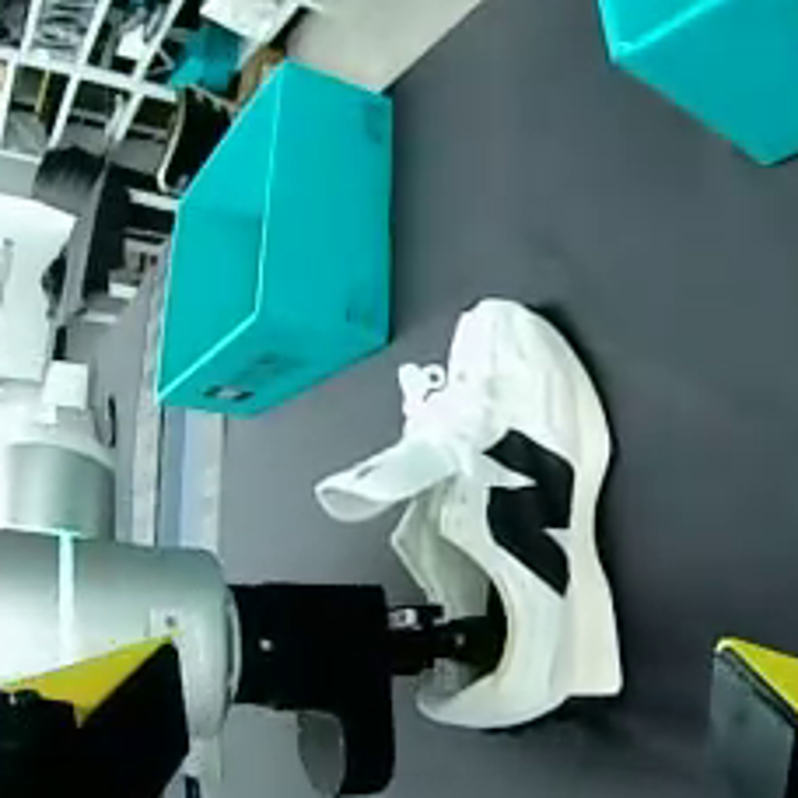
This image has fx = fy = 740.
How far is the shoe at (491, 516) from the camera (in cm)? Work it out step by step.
Actual span ≈ 23.7 cm
Opposite edges: (419, 368), (579, 694)
Apparent span = √((579 - 419)² + (694 - 368)²) = 363 px
Depth = focal length × actual span / apparent span = 740 × 23.7 / 363 = 48.3 cm
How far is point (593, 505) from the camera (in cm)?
45.6
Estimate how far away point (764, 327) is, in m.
0.387
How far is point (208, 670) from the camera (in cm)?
29.6
